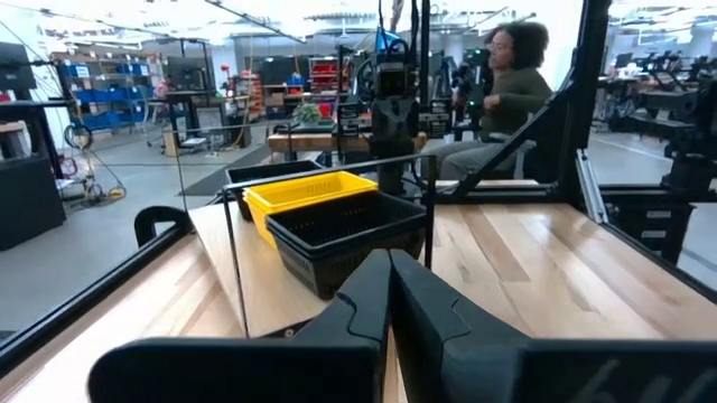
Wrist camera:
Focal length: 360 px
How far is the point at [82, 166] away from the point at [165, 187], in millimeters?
About 1090 millimeters
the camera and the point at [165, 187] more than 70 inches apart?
Yes
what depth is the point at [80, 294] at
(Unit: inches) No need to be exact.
About 17 inches
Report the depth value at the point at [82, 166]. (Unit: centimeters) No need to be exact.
About 403 centimeters
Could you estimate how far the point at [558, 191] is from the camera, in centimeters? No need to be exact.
About 72 centimeters
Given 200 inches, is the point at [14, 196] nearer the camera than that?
Yes
